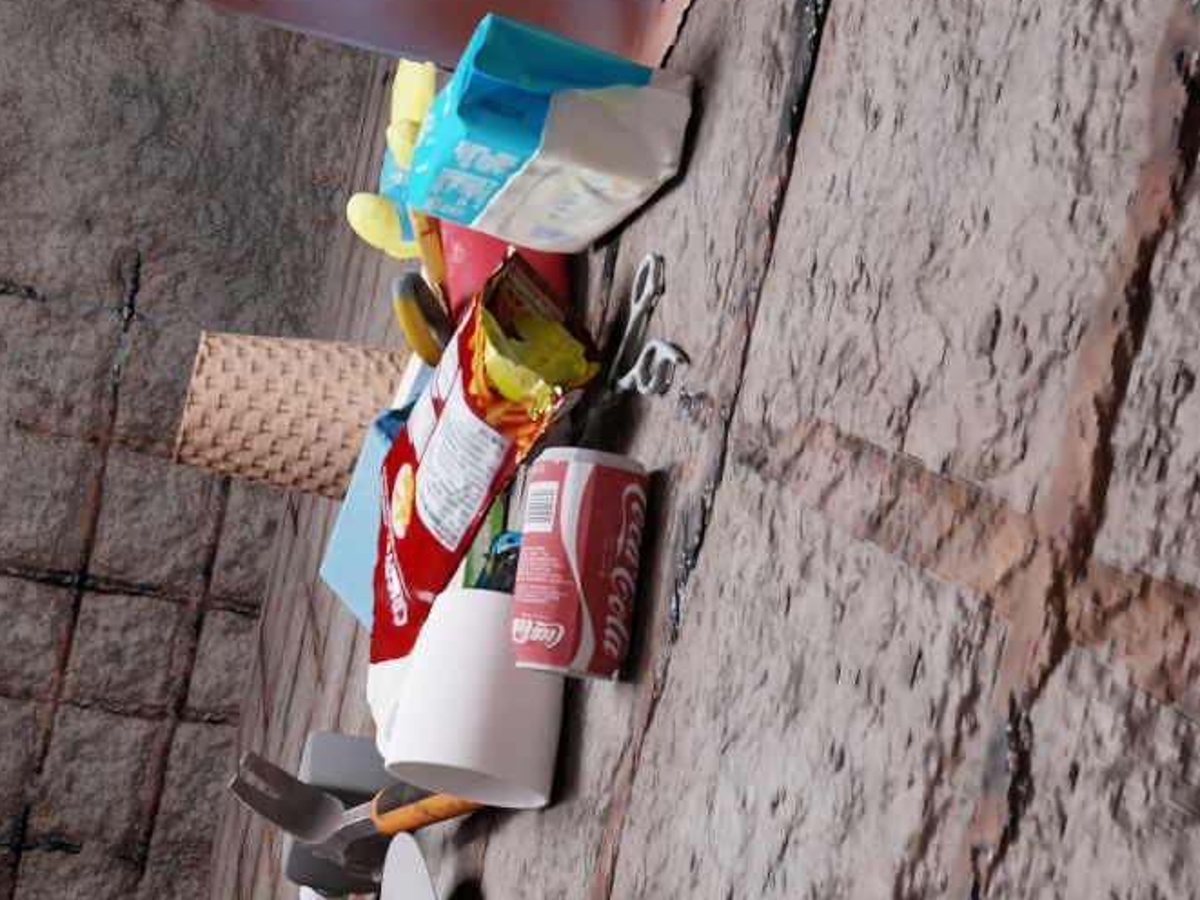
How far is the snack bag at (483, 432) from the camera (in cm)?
88.1
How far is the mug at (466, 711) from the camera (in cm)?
83.4
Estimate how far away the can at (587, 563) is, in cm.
73.9
